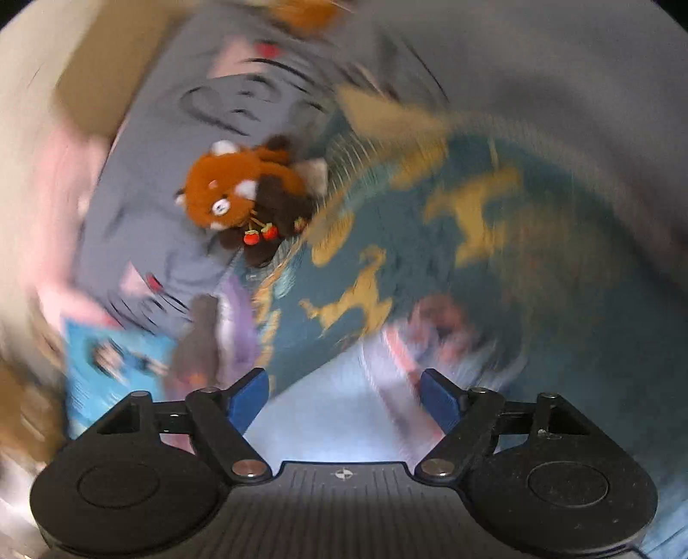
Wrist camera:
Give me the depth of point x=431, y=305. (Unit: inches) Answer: 9.9 inches
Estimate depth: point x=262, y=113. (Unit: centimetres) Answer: 53.6 centimetres
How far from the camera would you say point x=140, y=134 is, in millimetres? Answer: 525 millimetres
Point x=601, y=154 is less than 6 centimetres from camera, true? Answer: no
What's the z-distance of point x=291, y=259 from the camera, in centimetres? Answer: 51.1 centimetres
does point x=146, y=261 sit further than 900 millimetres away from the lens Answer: no
